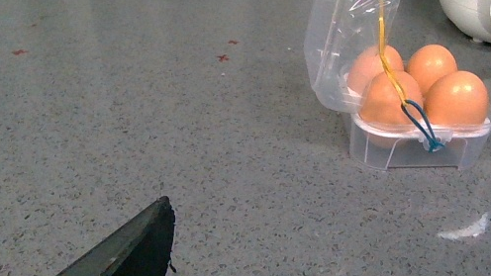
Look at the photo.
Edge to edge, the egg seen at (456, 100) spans 4.0 cm.
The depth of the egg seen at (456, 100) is 25.3 cm.
